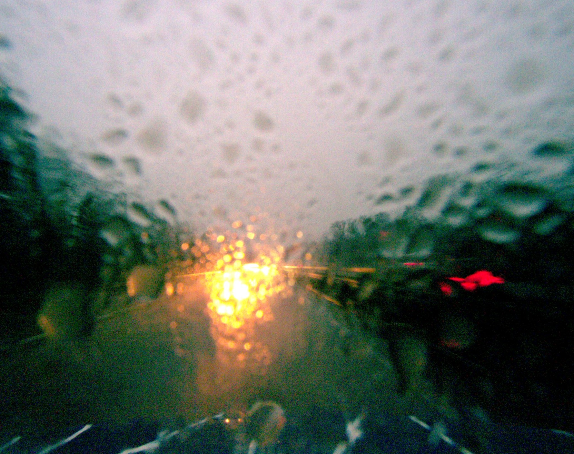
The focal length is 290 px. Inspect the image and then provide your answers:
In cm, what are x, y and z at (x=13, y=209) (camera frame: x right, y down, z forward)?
(-2538, -168, 2559)

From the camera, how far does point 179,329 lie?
7449mm

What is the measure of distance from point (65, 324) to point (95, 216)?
34.0 m

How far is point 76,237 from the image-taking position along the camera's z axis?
33811mm

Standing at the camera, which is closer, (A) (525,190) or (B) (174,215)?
(A) (525,190)

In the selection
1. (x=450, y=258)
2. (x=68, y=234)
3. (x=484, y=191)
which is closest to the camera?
(x=450, y=258)

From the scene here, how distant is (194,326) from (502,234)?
51691mm

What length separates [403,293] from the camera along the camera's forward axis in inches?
308

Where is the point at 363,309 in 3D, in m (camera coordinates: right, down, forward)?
(2.47, 2.70, 9.52)

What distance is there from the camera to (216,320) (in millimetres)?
8685

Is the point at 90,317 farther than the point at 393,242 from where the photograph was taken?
No

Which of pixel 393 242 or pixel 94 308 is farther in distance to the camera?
pixel 393 242

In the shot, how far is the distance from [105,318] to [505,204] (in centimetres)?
5400

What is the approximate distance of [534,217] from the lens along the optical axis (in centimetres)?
3815

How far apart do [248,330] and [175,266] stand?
3964 cm

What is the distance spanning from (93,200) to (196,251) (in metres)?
35.3

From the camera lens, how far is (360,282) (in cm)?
1295

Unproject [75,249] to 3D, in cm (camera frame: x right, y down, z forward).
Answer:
(-2975, 312, 3874)

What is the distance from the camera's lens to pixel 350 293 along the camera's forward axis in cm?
1467

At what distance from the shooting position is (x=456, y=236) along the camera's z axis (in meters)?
51.9

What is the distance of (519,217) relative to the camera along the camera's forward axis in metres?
41.8

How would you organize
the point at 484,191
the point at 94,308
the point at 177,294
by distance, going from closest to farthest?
the point at 94,308, the point at 177,294, the point at 484,191

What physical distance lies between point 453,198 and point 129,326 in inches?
2680
